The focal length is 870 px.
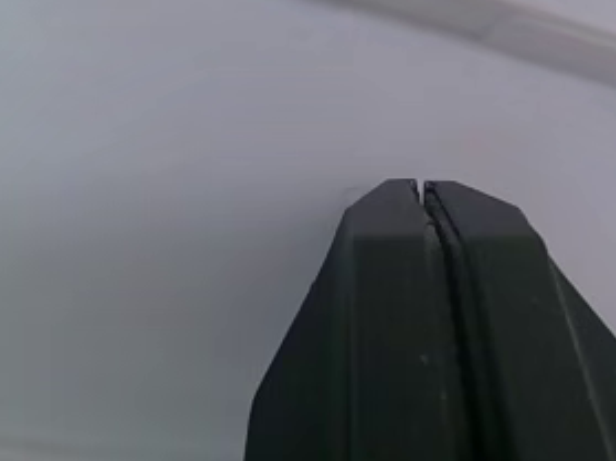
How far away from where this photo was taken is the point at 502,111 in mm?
113

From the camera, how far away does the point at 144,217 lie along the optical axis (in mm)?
94

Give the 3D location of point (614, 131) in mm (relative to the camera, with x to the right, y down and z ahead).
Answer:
(43, -14, 119)

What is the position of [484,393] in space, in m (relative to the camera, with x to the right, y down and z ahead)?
(0.013, 0.012, 0.064)

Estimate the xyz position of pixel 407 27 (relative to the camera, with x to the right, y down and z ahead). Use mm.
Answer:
(13, -26, 110)

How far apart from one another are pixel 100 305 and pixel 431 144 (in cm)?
4.4

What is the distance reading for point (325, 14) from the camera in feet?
0.348

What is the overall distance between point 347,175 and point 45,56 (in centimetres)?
3.6

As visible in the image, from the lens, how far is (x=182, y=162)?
9.7 cm

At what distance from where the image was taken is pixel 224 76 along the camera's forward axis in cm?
10.0

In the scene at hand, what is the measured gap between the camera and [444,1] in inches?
4.36

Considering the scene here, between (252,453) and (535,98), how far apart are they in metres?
0.070

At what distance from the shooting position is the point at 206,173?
3.83 inches

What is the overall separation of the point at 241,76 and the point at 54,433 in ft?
0.143

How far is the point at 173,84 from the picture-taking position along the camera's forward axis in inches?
3.86

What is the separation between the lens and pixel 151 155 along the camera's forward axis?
9.6cm

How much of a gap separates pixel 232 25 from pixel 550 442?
0.062 meters

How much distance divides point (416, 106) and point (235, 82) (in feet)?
0.076
